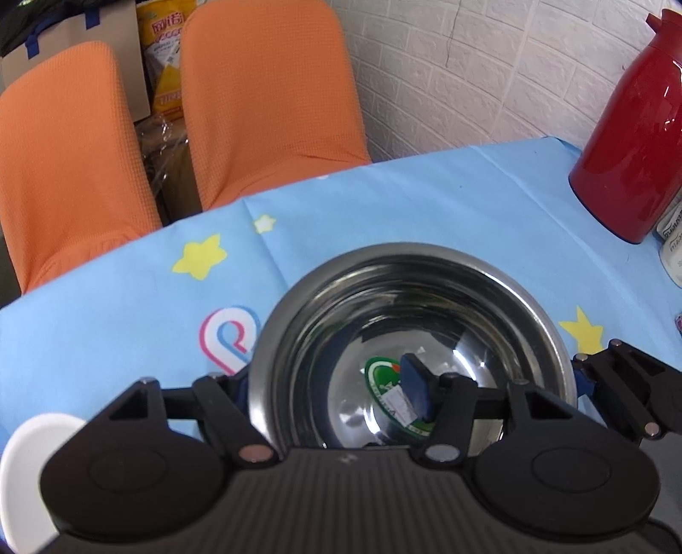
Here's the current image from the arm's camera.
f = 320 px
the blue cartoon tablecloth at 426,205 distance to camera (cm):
25.2
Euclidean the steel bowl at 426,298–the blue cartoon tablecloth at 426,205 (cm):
12.1
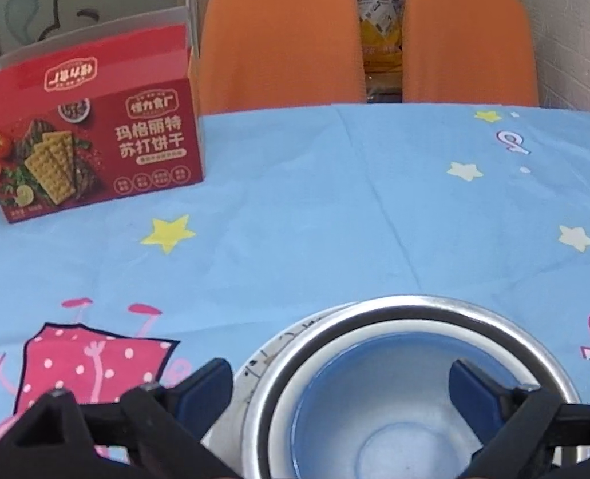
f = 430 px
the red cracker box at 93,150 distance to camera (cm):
36.9
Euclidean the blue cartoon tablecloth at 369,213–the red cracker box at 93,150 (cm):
26.6
